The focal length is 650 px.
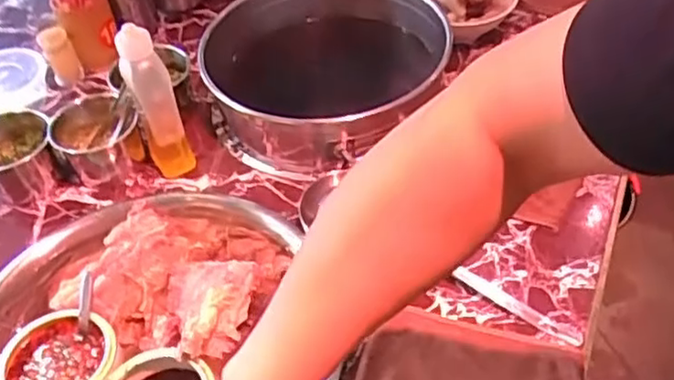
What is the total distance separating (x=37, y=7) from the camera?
1160 millimetres

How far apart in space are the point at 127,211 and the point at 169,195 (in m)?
0.058

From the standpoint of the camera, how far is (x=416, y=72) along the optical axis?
1.066m

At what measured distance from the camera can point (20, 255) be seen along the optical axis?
0.817m

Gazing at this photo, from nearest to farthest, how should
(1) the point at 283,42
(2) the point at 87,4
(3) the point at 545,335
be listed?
(3) the point at 545,335
(2) the point at 87,4
(1) the point at 283,42

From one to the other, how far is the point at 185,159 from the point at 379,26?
39.2 cm

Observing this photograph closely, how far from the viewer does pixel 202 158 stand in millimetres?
943

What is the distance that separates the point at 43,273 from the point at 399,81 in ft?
2.065

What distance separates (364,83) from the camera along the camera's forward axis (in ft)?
3.759

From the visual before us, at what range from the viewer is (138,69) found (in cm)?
77.9

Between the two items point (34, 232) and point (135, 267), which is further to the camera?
point (34, 232)

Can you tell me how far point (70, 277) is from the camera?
768 millimetres

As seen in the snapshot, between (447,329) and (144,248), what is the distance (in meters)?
0.370

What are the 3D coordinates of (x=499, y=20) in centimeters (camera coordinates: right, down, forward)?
(27.0, -28.0, 107.7)

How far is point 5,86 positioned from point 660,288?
1.644 metres

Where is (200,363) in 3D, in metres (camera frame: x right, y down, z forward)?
(-0.145, 0.185, 0.696)

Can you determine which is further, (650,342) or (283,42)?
(650,342)

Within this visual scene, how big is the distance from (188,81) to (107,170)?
0.620 feet

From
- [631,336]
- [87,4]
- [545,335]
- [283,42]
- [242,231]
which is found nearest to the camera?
[545,335]

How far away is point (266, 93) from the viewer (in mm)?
1209

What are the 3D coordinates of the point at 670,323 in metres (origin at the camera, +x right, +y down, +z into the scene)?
(0.918, 0.367, 1.777)

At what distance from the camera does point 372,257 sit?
14.00 inches

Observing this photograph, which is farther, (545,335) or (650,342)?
(650,342)
